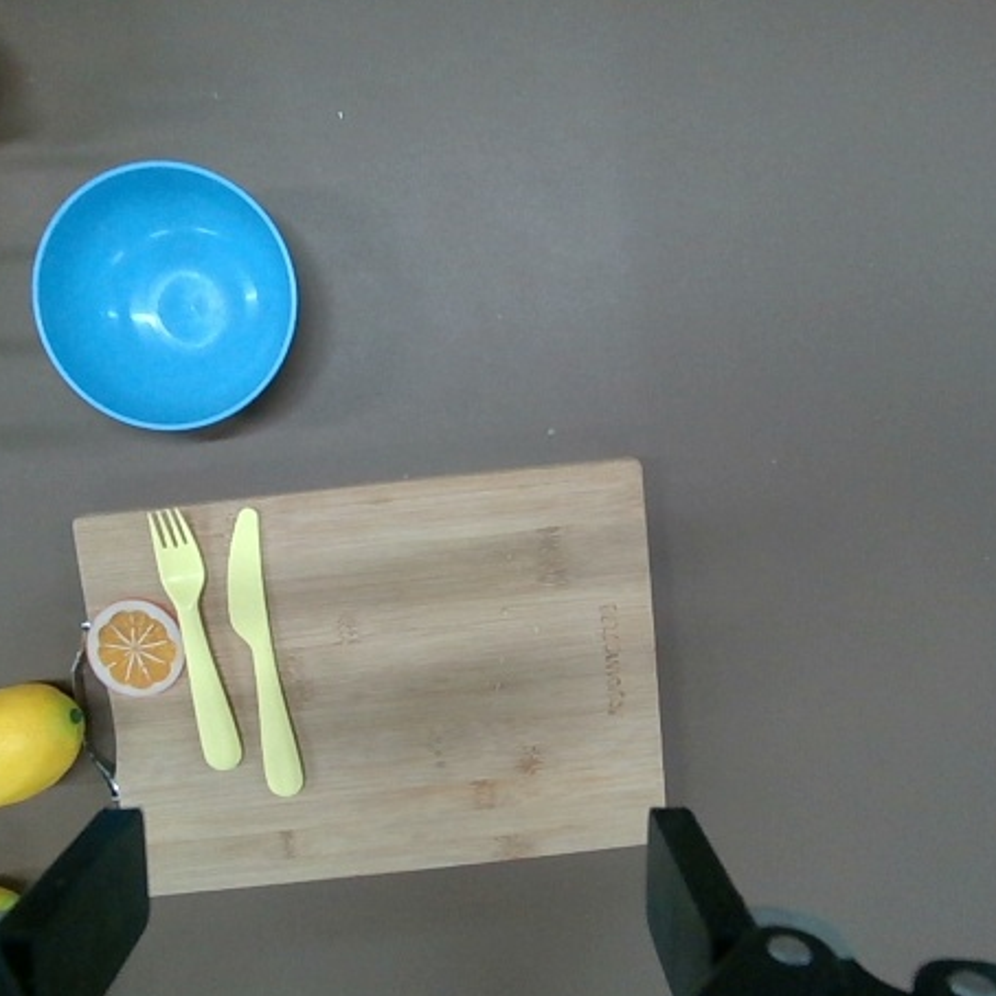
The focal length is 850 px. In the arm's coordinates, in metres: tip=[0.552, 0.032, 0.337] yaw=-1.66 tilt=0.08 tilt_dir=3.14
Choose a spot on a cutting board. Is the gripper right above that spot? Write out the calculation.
Cutting board: at (446, 648)
Going straight down, the gripper lands at: (430, 520)
Error right in the image ≈ 0.008 m
Error up in the image ≈ -0.076 m
Image right, in the arm's axes = (cos(yaw), sin(yaw)) = (cos(-1.66), sin(-1.66)) = (-0.089, -0.996)
Image up, in the arm's axes = (-sin(yaw), cos(yaw)) = (0.996, -0.089)
Move = error right * image right + error up * image up = 0.008 * (-0.089, -0.996) + (-0.076) * (0.996, -0.089) = (-0.076, -0.001) m
Goal = tip + move = (0.552, 0.032) + (-0.076, -0.001) = (0.476, 0.031) m
Length of the move = sqrt((-0.076)^2 + (-0.001)^2) = 0.076 m
Lined up (within 0.02 m)? 0.076 >= 0.02, so no
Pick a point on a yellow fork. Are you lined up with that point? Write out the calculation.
Yellow fork: at (189, 639)
Going straight down, the gripper lands at: (430, 520)
Error right in the image ≈ -0.141 m
Error up in the image ≈ -0.065 m
Image right, in the arm's axes = (cos(yaw), sin(yaw)) = (cos(-1.66), sin(-1.66)) = (-0.089, -0.996)
Image up, in the arm's axes = (-sin(yaw), cos(yaw)) = (0.996, -0.089)
Move = error right * image right + error up * image up = -0.141 * (-0.089, -0.996) + (-0.065) * (0.996, -0.089) = (-0.052, 0.146) m
Goal = tip + move = (0.552, 0.032) + (-0.052, 0.146) = (0.500, 0.178) m
Length of the move = sqrt((-0.052)^2 + 0.146^2) = 0.155 m
Lined up (within 0.02 m)? 0.155 >= 0.02, so no
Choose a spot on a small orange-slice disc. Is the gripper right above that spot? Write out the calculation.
Small orange-slice disc: at (139, 643)
Going straight down, the gripper lands at: (430, 520)
Error right in the image ≈ -0.171 m
Error up in the image ≈ -0.067 m
Image right, in the arm's axes = (cos(yaw), sin(yaw)) = (cos(-1.66), sin(-1.66)) = (-0.089, -0.996)
Image up, in the arm's axes = (-sin(yaw), cos(yaw)) = (0.996, -0.089)
Move = error right * image right + error up * image up = -0.171 * (-0.089, -0.996) + (-0.067) * (0.996, -0.089) = (-0.052, 0.176) m
Goal = tip + move = (0.552, 0.032) + (-0.052, 0.176) = (0.500, 0.208) m
Length of the move = sqrt((-0.052)^2 + 0.176^2) = 0.184 m
Lined up (within 0.02 m)? 0.184 >= 0.02, so no
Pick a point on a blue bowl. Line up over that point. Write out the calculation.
Blue bowl: at (167, 297)
Going straight down, the gripper lands at: (430, 520)
Error right in the image ≈ -0.142 m
Error up in the image ≈ 0.129 m
Image right, in the arm's axes = (cos(yaw), sin(yaw)) = (cos(-1.66), sin(-1.66)) = (-0.089, -0.996)
Image up, in the arm's axes = (-sin(yaw), cos(yaw)) = (0.996, -0.089)
Move = error right * image right + error up * image up = -0.142 * (-0.089, -0.996) + 0.129 * (0.996, -0.089) = (0.141, 0.130) m
Goal = tip + move = (0.552, 0.032) + (0.141, 0.130) = (0.693, 0.162) m
Length of the move = sqrt(0.141^2 + 0.130^2) = 0.192 m
Already lined up (within 0.02 m)? 0.192 >= 0.02, so no
